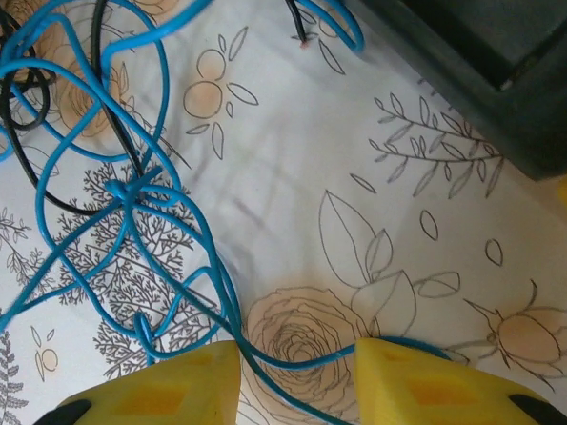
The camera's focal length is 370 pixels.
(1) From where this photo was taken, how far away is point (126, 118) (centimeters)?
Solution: 10.4 cm
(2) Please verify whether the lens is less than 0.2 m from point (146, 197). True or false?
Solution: True
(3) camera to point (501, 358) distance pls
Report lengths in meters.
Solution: 0.083 m
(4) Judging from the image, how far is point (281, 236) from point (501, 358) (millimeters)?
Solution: 60 mm
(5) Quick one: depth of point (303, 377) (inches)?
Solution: 3.9 in
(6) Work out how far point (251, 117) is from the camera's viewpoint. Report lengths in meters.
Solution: 0.104 m
